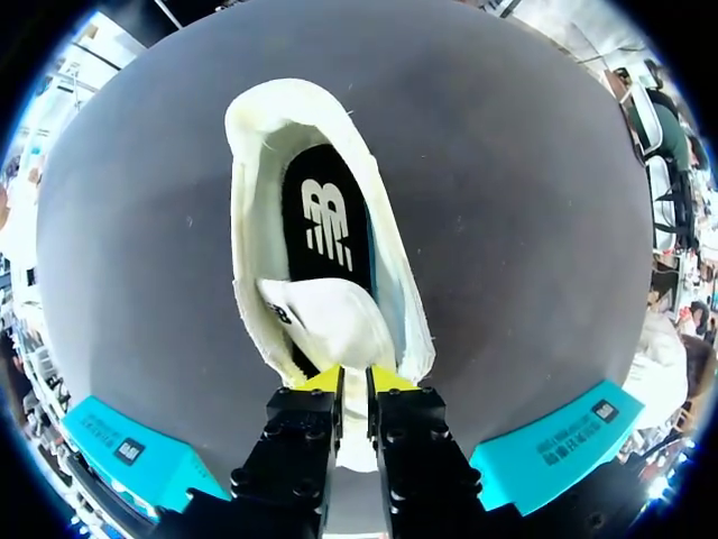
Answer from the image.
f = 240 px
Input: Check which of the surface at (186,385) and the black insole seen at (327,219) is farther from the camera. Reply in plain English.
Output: The surface at (186,385) is more distant.
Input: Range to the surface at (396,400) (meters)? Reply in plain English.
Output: Somewhere near 0.078 meters.
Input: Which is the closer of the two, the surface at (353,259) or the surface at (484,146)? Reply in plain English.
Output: Should be the surface at (353,259).
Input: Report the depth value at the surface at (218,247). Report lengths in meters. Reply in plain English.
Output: The surface at (218,247) sits about 0.183 meters away.
